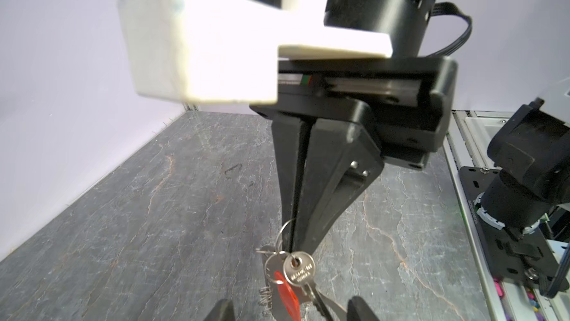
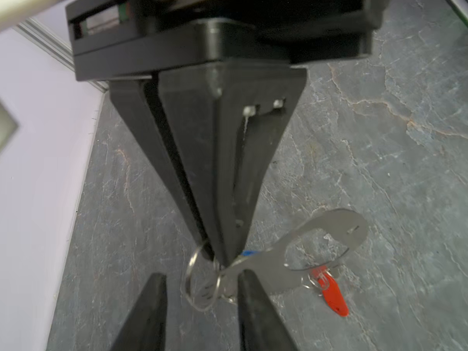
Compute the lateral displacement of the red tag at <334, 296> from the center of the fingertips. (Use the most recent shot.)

right: 5.5 inches

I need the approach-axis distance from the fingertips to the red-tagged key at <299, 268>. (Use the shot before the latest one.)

about 1.1 inches

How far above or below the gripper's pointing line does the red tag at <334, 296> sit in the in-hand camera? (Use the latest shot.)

down: 6.4 inches

